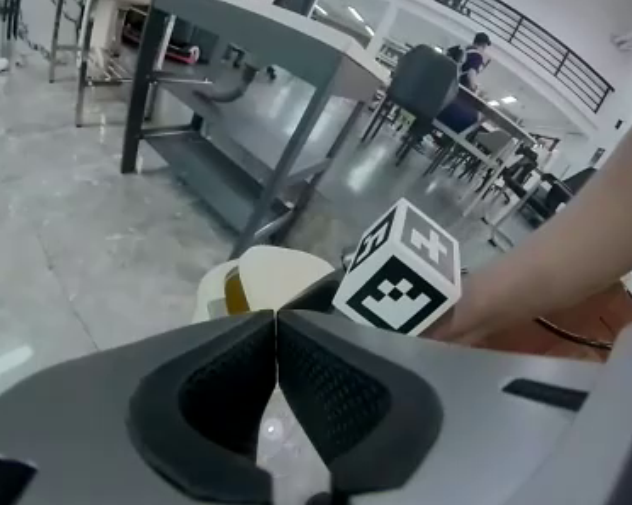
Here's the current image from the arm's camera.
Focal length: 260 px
farther item, pixel x=445, y=22 vs pixel x=252, y=172:
Pixel x=445, y=22
camera range to pixel x=479, y=208:
2358 mm
pixel x=218, y=221 distance from lens:
983 mm
pixel x=488, y=257 depth estimate:
1517 mm
sensor-to-pixel x=316, y=306 distance:
276 mm
